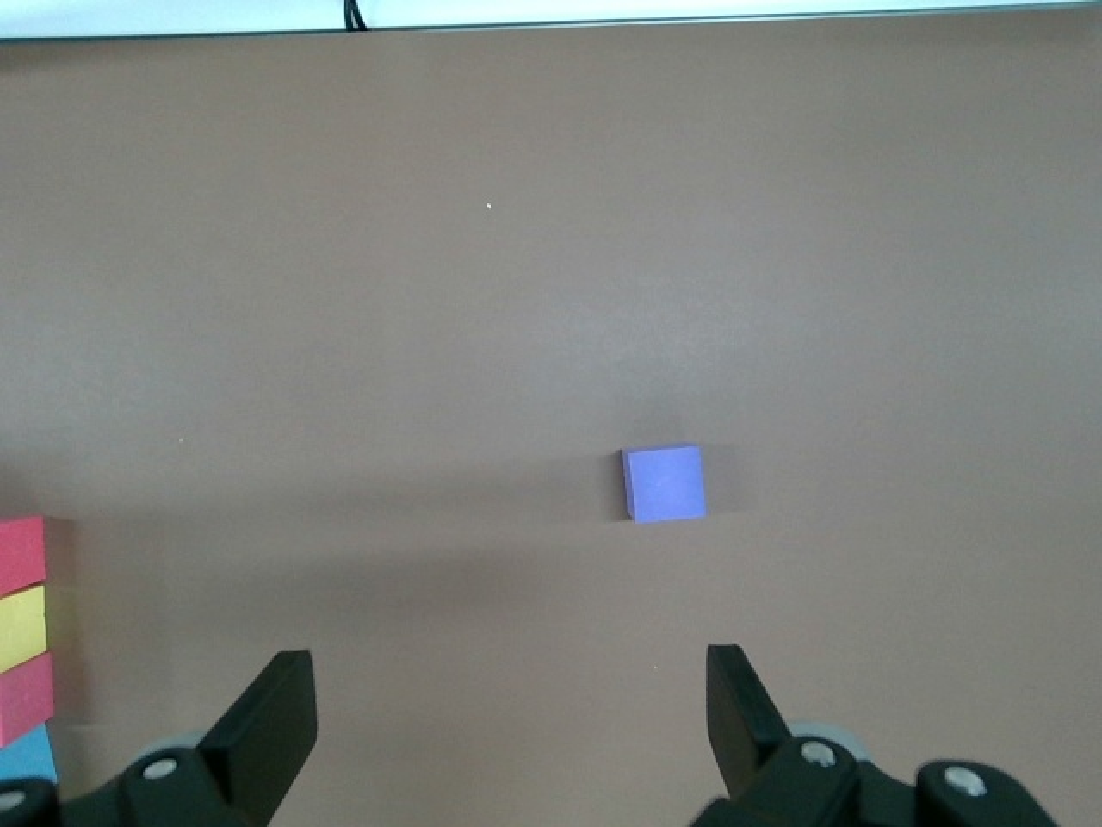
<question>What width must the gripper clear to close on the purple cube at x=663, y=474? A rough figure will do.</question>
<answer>6 cm.</answer>
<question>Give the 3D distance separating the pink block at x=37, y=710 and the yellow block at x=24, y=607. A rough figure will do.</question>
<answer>9 cm.</answer>
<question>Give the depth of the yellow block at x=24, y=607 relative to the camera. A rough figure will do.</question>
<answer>59 cm.</answer>
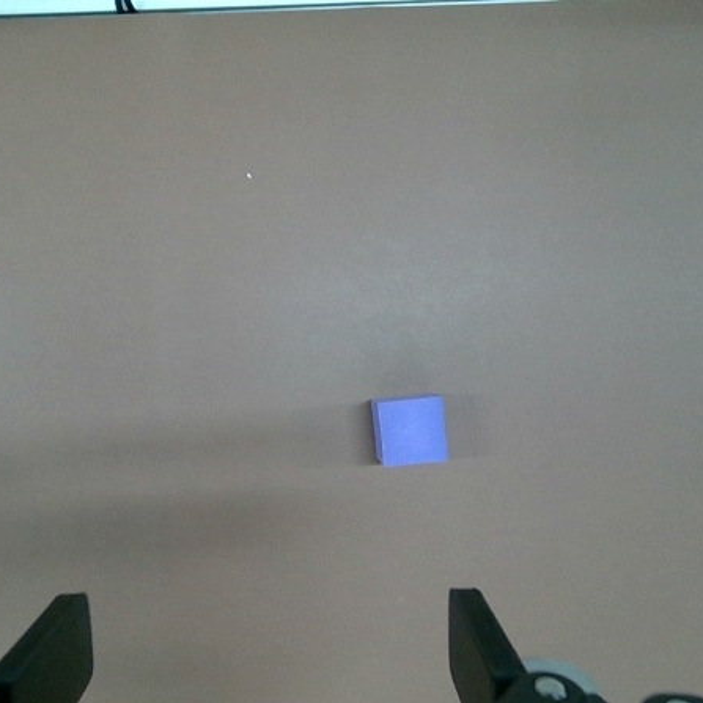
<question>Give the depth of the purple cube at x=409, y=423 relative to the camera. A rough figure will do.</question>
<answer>56 cm.</answer>
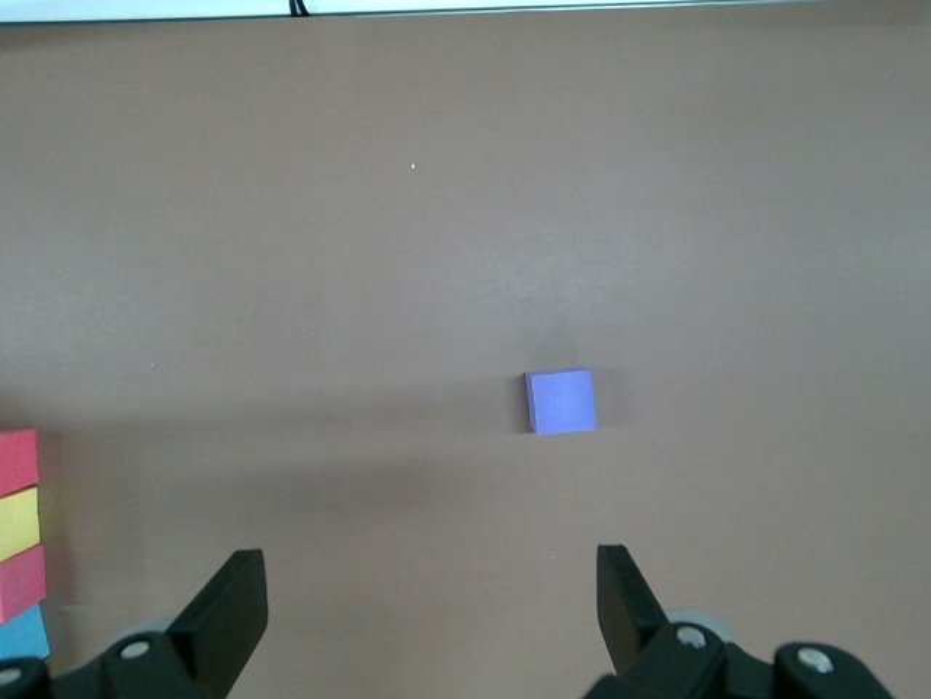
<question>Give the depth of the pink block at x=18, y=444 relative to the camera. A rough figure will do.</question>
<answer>59 cm.</answer>
